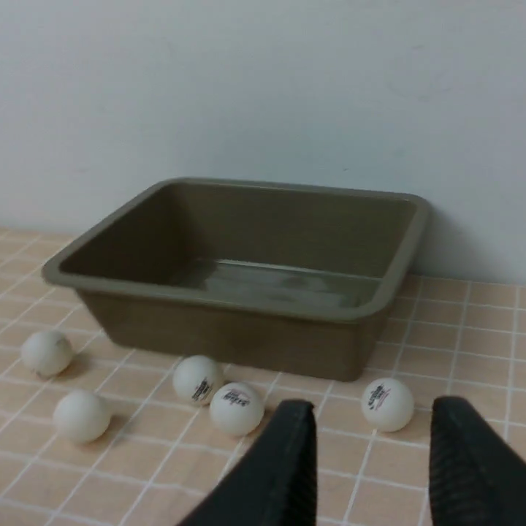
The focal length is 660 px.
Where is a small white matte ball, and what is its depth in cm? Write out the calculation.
Pixel: (198, 373)
Edge pixels: (182, 399), (211, 359)
Size in pixels = √((211 − 182)² + (399 − 359)²) = 49 px
True size ≈ 3.8 cm
Depth = focal length × true size ÷ size in pixels = 660 × 3.8 ÷ 49 = 51.2 cm
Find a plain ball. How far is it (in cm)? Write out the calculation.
Pixel: (81, 413)
Edge pixels: (57, 404), (105, 429)
Size in pixels = √((105 − 57)² + (429 − 404)²) = 54 px
True size ≈ 3.9 cm
Depth = focal length × true size ÷ size in pixels = 660 × 3.9 ÷ 54 = 47.7 cm
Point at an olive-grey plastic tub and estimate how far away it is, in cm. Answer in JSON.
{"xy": [243, 272], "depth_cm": 71.8}
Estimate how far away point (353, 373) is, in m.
0.544
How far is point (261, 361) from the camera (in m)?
0.565
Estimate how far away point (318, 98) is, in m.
0.639
